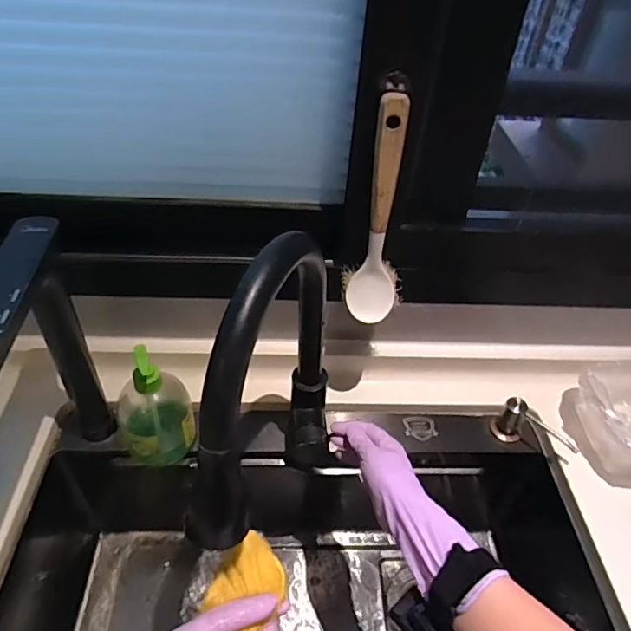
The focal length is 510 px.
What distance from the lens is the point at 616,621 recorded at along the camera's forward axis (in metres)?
0.54

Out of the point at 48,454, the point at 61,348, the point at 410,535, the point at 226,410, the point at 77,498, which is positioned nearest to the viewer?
the point at 226,410

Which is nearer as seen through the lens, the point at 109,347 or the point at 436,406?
the point at 109,347

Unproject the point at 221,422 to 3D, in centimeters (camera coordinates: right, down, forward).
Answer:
(-6.6, 7.5, 35.8)

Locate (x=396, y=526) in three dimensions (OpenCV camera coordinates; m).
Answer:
(0.073, 0.191, 0.462)

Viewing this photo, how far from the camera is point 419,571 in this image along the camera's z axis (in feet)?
1.43

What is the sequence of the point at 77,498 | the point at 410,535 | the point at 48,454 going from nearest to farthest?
the point at 410,535, the point at 48,454, the point at 77,498

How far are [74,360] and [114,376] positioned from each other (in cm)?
8.0

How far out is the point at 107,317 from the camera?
2.238 feet

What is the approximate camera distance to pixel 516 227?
24.14 inches

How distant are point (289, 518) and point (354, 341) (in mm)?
303

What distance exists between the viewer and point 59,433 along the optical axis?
0.65m

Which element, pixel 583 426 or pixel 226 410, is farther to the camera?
pixel 583 426

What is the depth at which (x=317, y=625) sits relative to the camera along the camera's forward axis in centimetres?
71.8

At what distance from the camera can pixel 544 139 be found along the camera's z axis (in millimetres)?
2411

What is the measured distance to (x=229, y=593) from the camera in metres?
0.41

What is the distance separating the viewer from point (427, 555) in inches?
16.94

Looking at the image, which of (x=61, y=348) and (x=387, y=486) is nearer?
(x=387, y=486)

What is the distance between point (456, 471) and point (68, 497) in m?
0.53

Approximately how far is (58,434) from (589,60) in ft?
7.43

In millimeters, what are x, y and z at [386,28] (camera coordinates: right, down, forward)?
(64, -262, 466)

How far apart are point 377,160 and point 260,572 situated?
39.4 centimetres

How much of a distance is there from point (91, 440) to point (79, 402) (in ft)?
0.28
